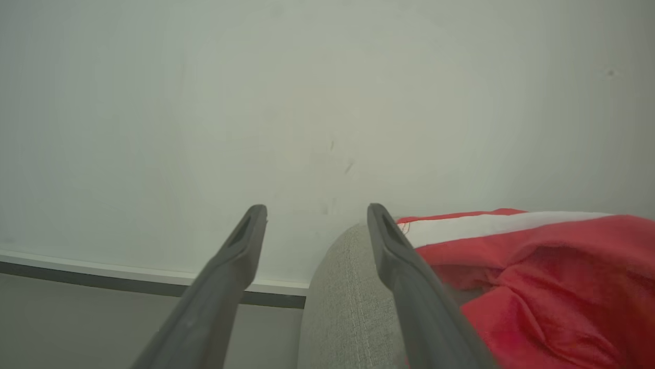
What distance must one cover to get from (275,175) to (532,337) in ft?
1.276

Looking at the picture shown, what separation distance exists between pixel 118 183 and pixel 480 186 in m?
0.647

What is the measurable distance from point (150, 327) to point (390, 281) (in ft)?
1.956

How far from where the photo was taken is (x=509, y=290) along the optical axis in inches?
5.28

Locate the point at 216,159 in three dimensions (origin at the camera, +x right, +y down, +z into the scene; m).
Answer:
(-0.191, -0.043, 0.436)

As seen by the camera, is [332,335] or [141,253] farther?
[141,253]

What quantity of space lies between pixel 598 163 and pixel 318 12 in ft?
1.686

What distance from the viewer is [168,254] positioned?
1.686 ft

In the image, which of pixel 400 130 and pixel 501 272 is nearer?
pixel 501 272

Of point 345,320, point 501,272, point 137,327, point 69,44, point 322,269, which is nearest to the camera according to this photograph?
point 501,272

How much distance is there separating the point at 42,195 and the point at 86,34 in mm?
336

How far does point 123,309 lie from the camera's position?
1.639 feet

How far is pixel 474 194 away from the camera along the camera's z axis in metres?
0.447

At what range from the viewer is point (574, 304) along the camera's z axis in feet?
0.396

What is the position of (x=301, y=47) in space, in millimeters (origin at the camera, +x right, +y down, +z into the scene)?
(-38, -193, 373)

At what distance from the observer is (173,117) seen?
1.352ft

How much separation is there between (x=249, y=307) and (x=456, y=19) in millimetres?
631

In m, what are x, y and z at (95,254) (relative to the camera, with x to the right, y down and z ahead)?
(-0.502, 0.150, 0.520)

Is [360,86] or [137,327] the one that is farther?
[137,327]

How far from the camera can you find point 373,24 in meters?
0.360

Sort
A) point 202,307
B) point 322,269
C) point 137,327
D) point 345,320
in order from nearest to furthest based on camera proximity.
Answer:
point 202,307 < point 345,320 < point 322,269 < point 137,327

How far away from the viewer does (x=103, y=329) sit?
455mm

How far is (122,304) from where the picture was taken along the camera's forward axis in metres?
0.510
